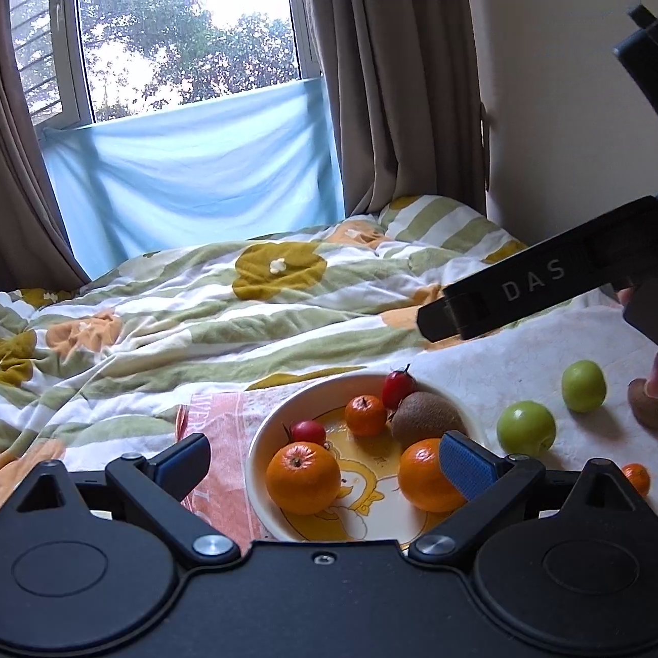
Q1. Before I do anything, I need to know how wide the mandarin at <303, 476> is.
A1. 5.7cm

Q2. camera to the kiwi at <424, 414> distance pls
A2. 30.2cm

